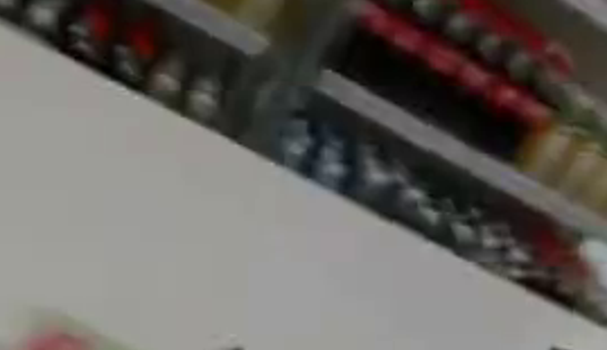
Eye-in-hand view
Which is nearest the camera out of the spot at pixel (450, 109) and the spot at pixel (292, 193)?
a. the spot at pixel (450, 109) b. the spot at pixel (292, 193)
b. the spot at pixel (292, 193)
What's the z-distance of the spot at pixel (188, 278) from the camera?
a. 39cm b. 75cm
a. 39cm
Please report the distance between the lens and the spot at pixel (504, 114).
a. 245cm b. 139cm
b. 139cm
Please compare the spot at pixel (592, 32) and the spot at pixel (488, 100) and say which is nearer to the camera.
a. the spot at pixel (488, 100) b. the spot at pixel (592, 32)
a. the spot at pixel (488, 100)
